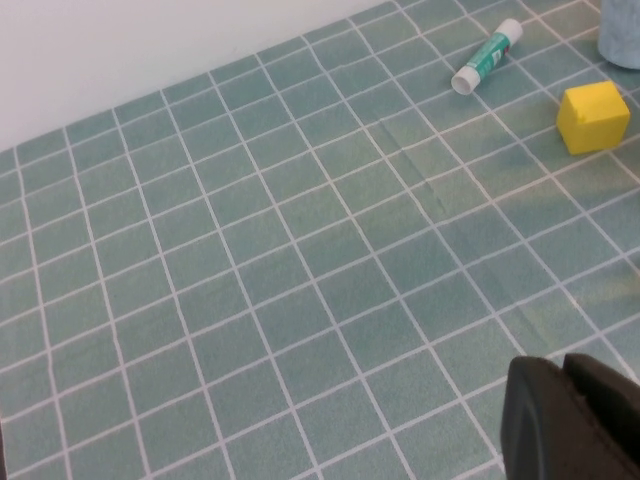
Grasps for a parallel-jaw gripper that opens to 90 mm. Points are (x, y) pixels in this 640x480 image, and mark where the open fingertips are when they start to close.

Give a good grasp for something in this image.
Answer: [[470, 54], [511, 70]]

